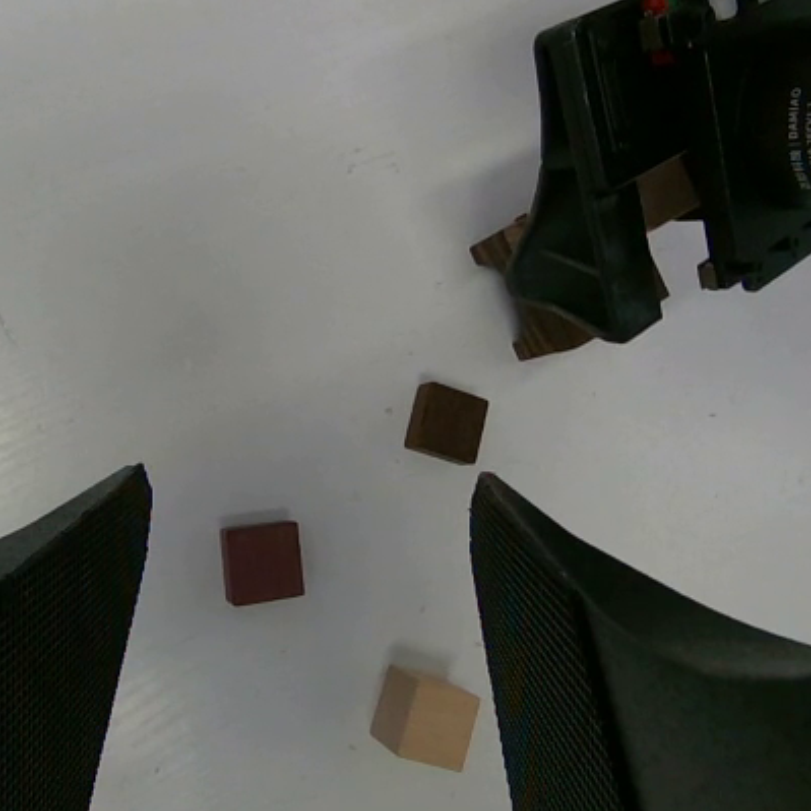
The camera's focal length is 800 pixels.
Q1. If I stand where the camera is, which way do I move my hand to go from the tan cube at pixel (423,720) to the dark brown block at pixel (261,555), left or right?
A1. Left

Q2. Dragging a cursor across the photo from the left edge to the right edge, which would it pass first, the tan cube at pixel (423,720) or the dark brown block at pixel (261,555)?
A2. The dark brown block

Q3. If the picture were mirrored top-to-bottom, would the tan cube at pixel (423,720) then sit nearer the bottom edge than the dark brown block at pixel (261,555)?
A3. No

